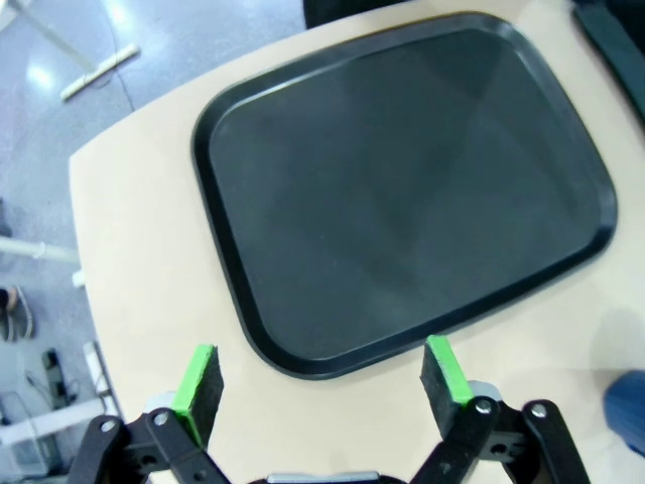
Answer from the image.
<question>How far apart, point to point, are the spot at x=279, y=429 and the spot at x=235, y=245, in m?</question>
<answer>It's about 0.156 meters.</answer>
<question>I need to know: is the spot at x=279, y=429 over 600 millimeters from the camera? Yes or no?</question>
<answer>No</answer>
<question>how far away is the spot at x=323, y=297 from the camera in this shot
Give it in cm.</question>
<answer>I'd estimate 28.0 centimeters.</answer>
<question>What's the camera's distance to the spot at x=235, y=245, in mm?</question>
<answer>293 millimeters.</answer>
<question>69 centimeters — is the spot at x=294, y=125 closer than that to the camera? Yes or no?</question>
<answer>Yes</answer>
